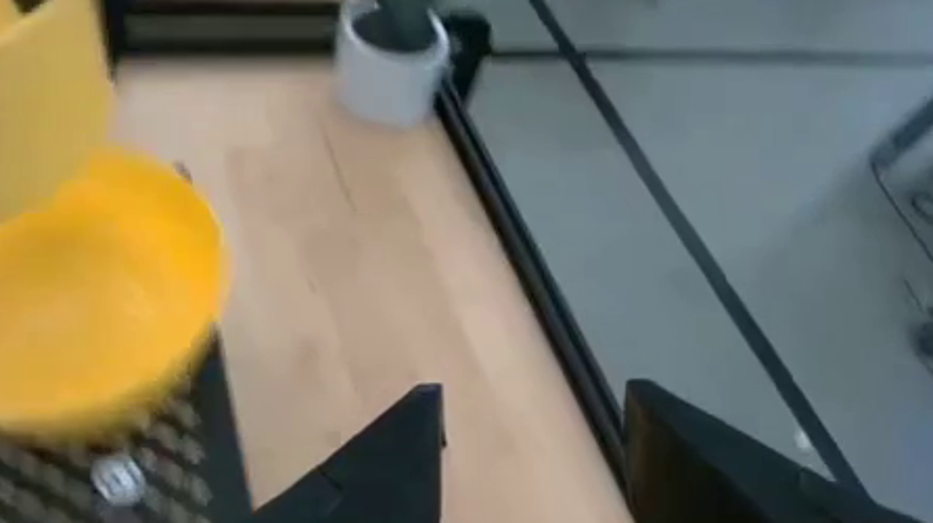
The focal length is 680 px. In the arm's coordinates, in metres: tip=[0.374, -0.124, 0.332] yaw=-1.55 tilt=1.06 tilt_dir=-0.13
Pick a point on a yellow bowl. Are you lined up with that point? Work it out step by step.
Yellow bowl: pixel (78, 350)
Spot straight below the gripper: below the image
Gap right in the image ≈ -0.121 m
Gap up in the image ≈ 0.089 m
Image right, in the arm's axes = (cos(yaw), sin(yaw)) = (cos(-1.55), sin(-1.55)) = (0.021, -1.000)
Image up, in the arm's axes = (-sin(yaw), cos(yaw)) = (1.000, 0.021)
Move = gap right · image right + gap up · image up = -0.121 · (0.021, -1.000) + 0.089 · (1.000, 0.021) = (0.086, 0.123) m
New position = tip + move = (0.374, -0.124) + (0.086, 0.123) = (0.460, -0.001) m
Distance to move = √(0.086² + 0.123²) = 0.150 m
Lined up (within 0.02 m)? 0.150 ≥ 0.02, so no
